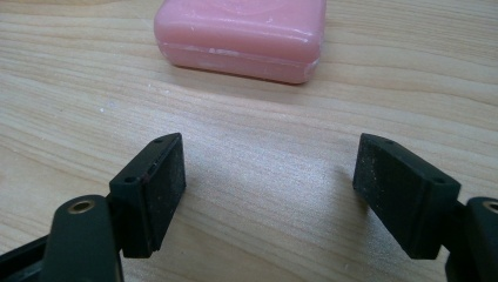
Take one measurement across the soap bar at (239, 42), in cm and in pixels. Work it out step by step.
True span ≈ 7.4 cm
Edges: (157, 42), (321, 42)
Span in the image = 321 − 157 = 164 px
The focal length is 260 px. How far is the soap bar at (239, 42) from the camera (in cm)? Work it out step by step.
Distance from the camera = focal length × true span / span in the image = 260 × 7.4 / 164 = 11.7 cm
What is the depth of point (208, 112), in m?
0.123
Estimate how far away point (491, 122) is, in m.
0.121
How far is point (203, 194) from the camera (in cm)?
10.4
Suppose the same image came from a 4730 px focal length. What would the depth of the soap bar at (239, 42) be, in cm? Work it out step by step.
Distance from the camera = focal length × true span / span in the image = 4730 × 7.4 / 164 = 213.4 cm
